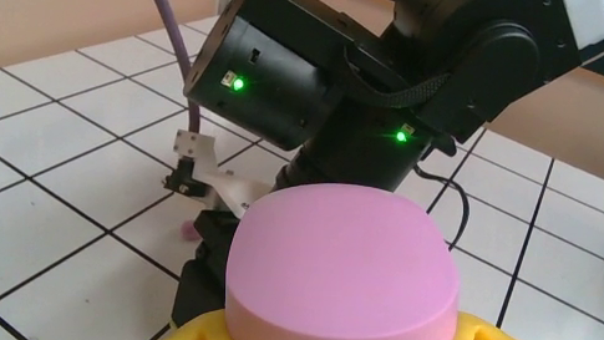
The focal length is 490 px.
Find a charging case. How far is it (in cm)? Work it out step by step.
Pixel: (341, 265)
Endpoints: (226, 318), (456, 318)
Apparent span = 456 - 226 = 230 px
Actual span ≈ 3.6 cm
Depth = focal length × actual span / apparent span = 490 × 3.6 / 230 = 7.7 cm
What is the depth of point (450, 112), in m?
0.217
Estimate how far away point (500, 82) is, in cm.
20.8
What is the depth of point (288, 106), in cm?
22.4
